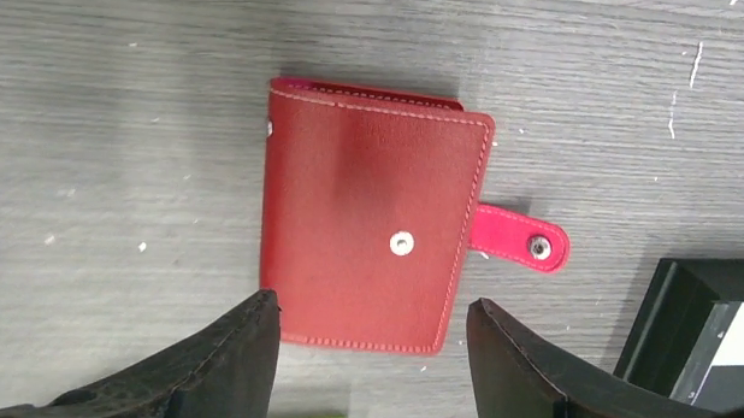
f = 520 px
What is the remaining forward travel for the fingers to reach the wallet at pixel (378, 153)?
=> 0.062 m.
